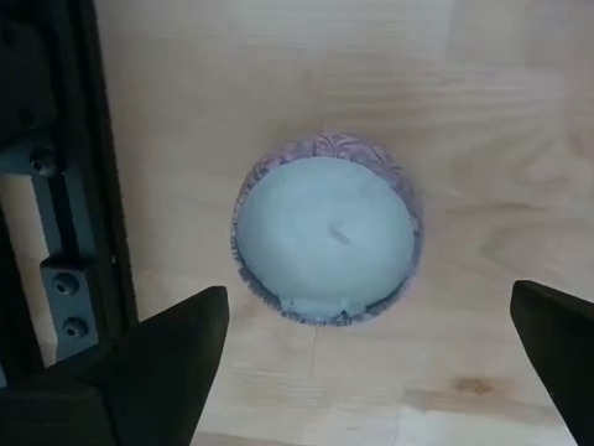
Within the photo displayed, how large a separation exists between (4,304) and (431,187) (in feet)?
0.605

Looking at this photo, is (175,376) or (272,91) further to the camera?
(272,91)

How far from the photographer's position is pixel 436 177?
15.0 cm

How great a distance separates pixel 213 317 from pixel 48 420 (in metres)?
0.048

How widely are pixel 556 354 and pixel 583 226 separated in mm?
84

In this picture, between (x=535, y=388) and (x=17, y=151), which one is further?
(x=535, y=388)

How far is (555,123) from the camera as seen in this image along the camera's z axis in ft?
0.436

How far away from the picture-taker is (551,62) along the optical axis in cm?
12.6

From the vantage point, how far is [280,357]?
202 mm

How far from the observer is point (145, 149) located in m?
0.173

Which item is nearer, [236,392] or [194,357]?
[194,357]

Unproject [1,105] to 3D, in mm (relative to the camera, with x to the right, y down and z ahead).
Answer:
(-69, -27, 99)

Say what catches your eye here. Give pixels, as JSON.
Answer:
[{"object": "patterned cup", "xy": [327, 229]}]

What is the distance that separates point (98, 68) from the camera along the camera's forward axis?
14.0 centimetres

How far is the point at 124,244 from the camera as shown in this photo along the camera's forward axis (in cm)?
16.7

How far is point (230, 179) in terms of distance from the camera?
16.9 centimetres

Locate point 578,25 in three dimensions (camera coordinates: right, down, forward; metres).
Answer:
(0.090, -0.063, 0.120)

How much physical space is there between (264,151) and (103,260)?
7.2 centimetres
